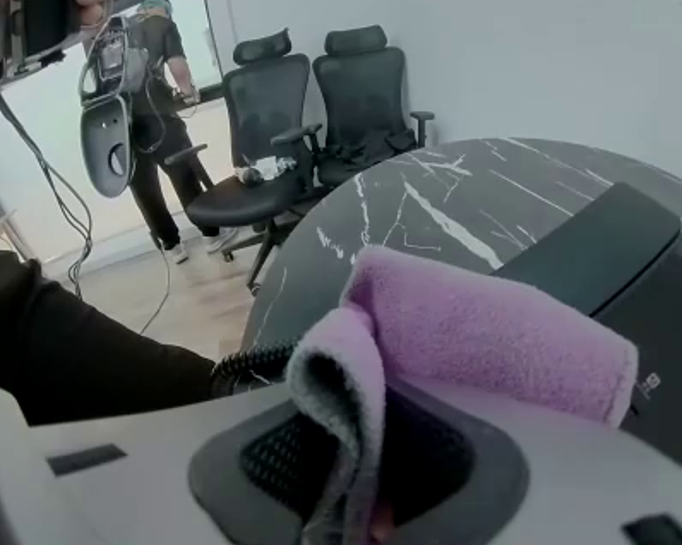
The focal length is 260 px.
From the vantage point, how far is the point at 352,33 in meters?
1.05

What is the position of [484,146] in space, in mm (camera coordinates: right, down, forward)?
(276, -242, 421)

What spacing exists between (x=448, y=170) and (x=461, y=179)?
37mm

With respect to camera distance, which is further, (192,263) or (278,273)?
(192,263)

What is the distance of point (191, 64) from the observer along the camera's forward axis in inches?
51.22

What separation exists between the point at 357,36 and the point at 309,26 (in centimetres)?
27.8

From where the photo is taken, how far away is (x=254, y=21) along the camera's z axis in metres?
1.00

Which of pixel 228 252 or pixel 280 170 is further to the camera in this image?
pixel 228 252

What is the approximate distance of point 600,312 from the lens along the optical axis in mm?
77

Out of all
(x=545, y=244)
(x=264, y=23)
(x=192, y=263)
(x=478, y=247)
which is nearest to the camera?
(x=545, y=244)

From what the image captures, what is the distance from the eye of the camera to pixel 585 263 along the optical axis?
0.09 metres

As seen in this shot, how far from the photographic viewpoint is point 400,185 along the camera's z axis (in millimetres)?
339

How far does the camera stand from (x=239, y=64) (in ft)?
3.48

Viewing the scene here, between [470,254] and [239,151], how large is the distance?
54.45 inches

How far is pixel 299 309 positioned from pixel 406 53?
1537 millimetres

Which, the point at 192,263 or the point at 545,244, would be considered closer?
the point at 545,244

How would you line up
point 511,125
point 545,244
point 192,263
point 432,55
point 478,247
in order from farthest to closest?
point 192,263 → point 432,55 → point 511,125 → point 478,247 → point 545,244

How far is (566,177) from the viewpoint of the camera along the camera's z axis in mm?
300

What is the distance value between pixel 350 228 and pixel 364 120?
1.25 meters

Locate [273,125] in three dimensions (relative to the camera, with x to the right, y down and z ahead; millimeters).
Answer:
(-347, -719, 1150)

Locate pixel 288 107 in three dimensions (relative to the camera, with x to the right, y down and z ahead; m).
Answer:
(-0.263, -0.785, 1.088)

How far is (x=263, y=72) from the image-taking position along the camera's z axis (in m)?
1.05

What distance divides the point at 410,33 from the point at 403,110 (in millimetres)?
420
